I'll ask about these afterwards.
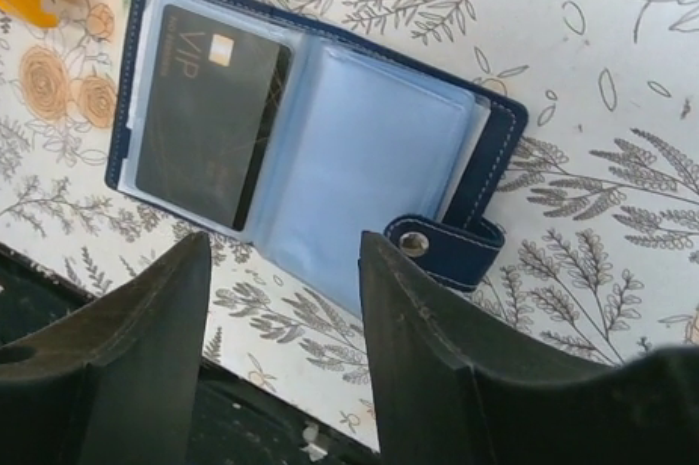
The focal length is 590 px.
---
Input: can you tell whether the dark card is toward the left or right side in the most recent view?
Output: left
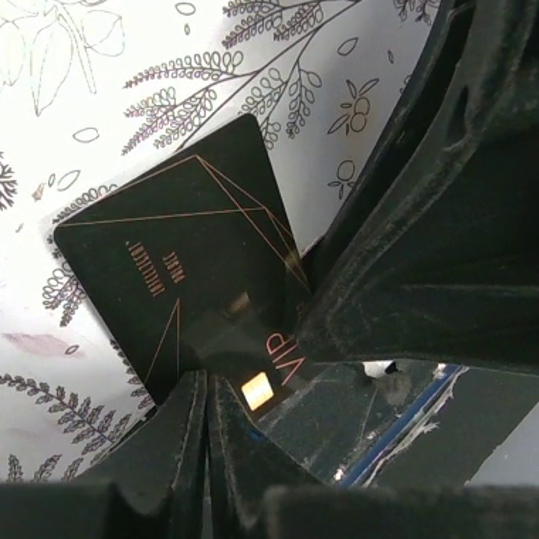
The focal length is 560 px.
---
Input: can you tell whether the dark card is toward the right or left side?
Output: left
